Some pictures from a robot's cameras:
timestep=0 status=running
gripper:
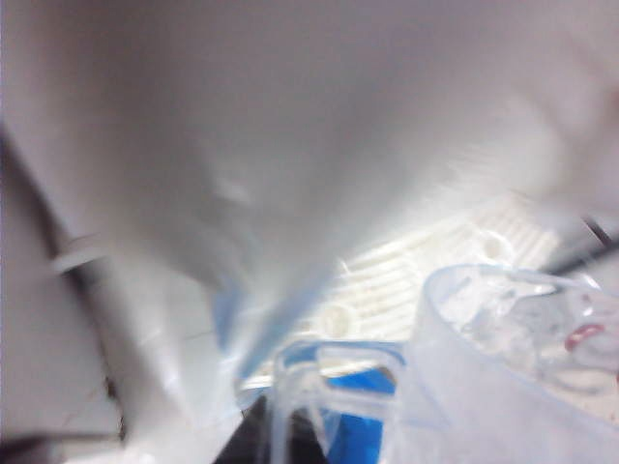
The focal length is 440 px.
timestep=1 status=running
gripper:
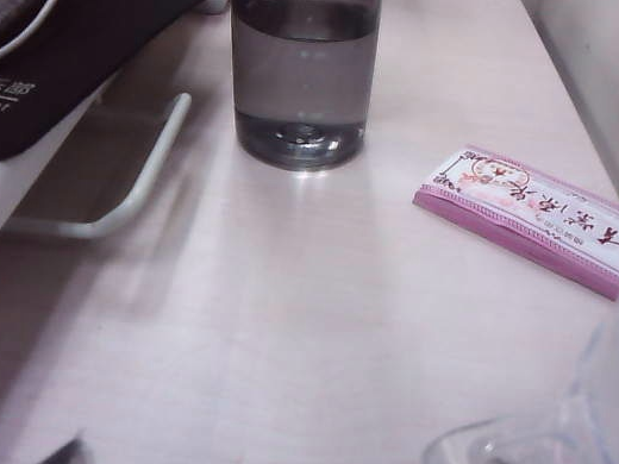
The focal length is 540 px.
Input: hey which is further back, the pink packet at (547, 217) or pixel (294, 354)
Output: pink packet at (547, 217)
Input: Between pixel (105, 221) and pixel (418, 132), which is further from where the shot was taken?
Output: pixel (418, 132)
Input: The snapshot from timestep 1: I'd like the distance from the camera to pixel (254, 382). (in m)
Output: 0.181
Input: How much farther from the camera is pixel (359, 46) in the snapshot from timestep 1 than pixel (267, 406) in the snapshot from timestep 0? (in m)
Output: 0.152
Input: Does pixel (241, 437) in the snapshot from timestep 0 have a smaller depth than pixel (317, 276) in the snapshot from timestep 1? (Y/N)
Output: Y
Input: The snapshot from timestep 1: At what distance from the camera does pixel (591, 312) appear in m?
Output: 0.215
